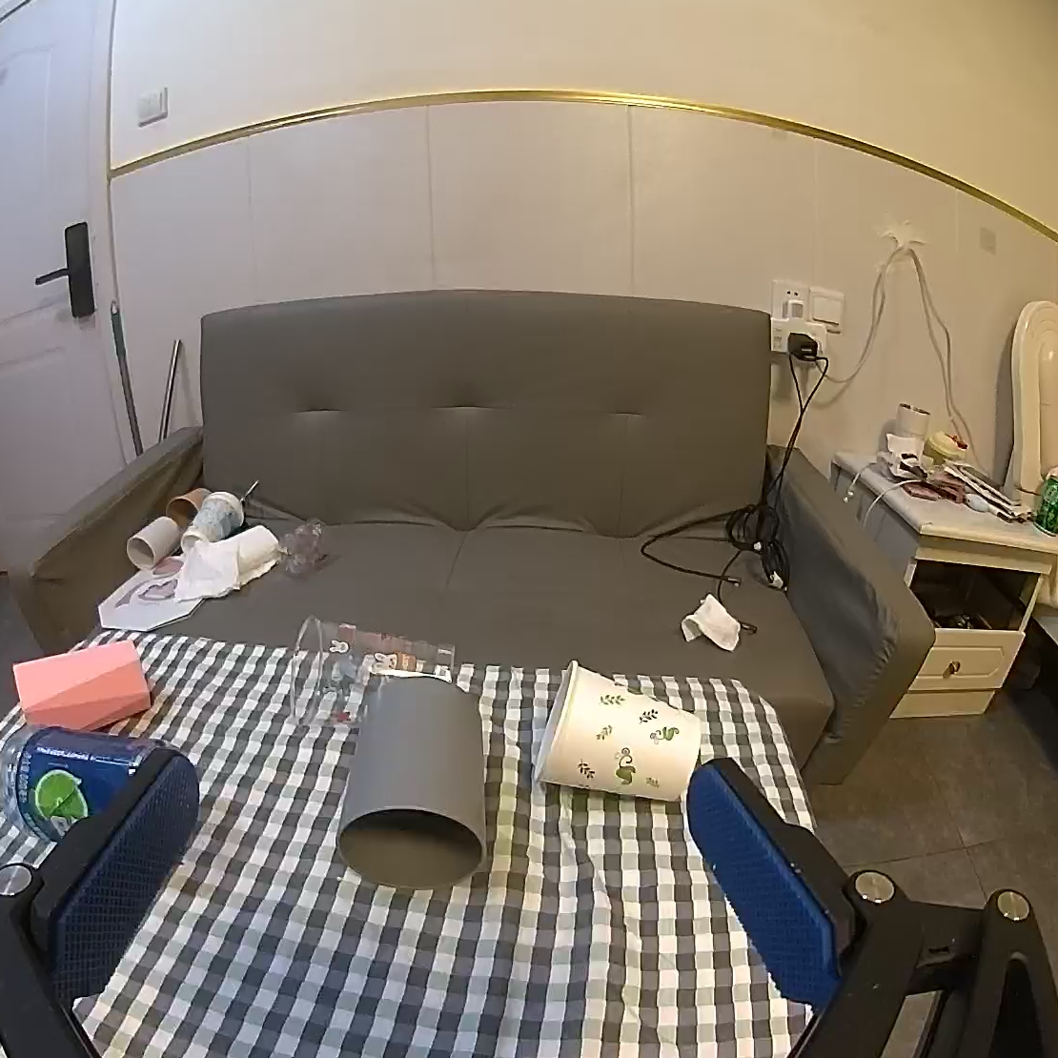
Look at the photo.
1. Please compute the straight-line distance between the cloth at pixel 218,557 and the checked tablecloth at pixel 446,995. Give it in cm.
86.4 centimetres
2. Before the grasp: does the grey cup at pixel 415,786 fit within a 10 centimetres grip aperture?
yes
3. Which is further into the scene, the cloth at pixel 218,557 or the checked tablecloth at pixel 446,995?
the cloth
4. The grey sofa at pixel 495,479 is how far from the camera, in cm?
108.6 centimetres
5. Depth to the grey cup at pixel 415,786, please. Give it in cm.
25.4 centimetres
